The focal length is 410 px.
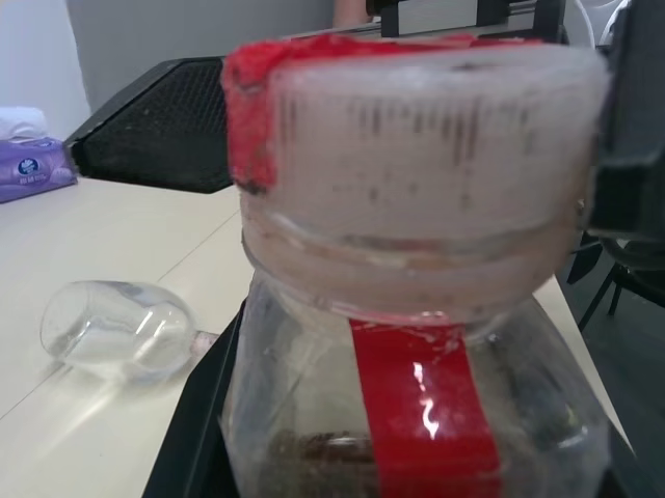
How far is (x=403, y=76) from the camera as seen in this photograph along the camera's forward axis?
6.2cm

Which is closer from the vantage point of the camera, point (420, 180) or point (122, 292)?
point (420, 180)

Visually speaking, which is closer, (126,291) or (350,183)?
(350,183)

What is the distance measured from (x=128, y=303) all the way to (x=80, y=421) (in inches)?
2.90

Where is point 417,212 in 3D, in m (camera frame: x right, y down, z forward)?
(0.014, -0.006, 0.068)

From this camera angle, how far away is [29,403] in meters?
0.247

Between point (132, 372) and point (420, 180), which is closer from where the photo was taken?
point (420, 180)

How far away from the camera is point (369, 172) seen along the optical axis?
6.7 centimetres

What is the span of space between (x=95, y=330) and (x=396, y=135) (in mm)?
245

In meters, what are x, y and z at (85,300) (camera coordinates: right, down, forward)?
(-0.153, 0.031, 0.251)

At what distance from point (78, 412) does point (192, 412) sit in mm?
236

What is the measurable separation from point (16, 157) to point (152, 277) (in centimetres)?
31.3

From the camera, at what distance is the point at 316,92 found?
65 millimetres

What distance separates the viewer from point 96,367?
0.805ft

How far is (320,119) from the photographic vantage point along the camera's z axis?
0.067 m

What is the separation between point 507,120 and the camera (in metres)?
0.063

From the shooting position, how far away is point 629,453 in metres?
0.065
